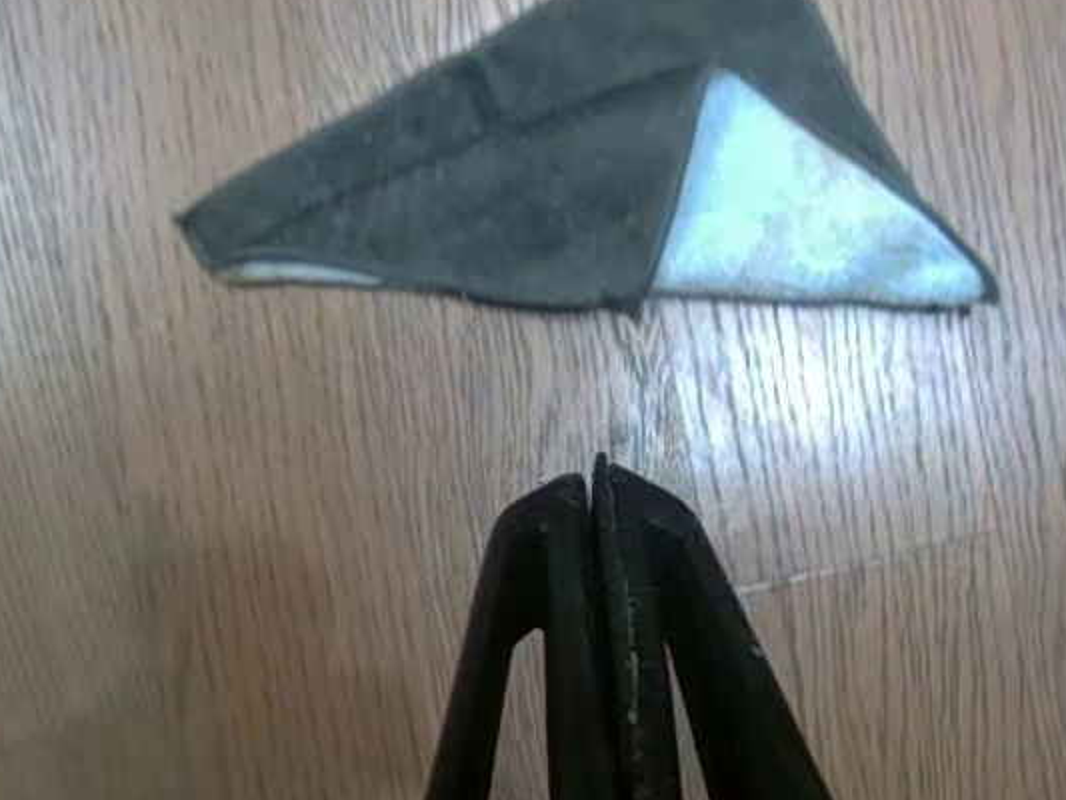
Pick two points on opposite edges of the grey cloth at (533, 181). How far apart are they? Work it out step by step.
Actual span ≈ 12.5 cm
Opposite edges: (468, 51), (597, 307)
Span in pixels = √((597 - 468)² + (307 - 51)²) = 287 px
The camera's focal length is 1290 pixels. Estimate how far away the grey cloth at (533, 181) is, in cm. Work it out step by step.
Depth = focal length × actual span / span in pixels = 1290 × 12.5 / 287 = 56.2 cm
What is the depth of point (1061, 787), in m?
0.567
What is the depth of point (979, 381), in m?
0.561
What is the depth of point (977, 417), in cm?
56.1
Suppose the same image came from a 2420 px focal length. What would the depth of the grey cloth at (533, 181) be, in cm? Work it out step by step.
Depth = focal length × actual span / span in pixels = 2420 × 12.5 / 287 = 105.4 cm
